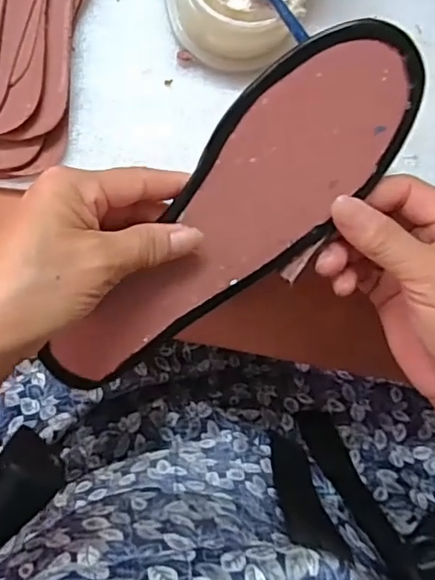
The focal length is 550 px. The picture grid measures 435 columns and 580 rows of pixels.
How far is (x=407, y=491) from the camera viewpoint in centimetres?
46.5

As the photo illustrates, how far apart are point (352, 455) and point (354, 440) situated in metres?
0.01

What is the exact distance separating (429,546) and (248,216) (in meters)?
0.17

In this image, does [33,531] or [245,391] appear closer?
[33,531]

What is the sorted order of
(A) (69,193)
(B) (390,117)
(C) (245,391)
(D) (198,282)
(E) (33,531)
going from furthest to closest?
(C) (245,391) → (E) (33,531) → (D) (198,282) → (B) (390,117) → (A) (69,193)

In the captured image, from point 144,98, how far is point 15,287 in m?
0.16

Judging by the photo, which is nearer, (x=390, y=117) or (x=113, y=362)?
(x=390, y=117)

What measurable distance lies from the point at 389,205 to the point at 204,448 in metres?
0.23

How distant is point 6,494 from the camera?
10.01 inches

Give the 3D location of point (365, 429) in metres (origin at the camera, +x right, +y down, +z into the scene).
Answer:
(0.116, 0.108, 0.505)

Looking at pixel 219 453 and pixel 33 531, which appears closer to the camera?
pixel 33 531

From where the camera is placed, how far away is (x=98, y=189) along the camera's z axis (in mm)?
239

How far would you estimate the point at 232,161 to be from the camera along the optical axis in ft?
0.86

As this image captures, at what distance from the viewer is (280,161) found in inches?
10.48

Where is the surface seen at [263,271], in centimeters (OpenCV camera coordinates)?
(2.2, -1.2, 29.1)

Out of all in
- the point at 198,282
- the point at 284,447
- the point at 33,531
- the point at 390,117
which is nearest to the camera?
the point at 390,117

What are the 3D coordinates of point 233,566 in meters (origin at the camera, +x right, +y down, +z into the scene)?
(0.003, 0.105, 0.244)

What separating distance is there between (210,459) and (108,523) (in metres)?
0.09

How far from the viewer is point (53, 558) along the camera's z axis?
31.8 cm

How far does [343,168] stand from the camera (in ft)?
0.88

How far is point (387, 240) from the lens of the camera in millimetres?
268

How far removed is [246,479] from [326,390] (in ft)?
0.54

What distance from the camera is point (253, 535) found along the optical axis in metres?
0.34
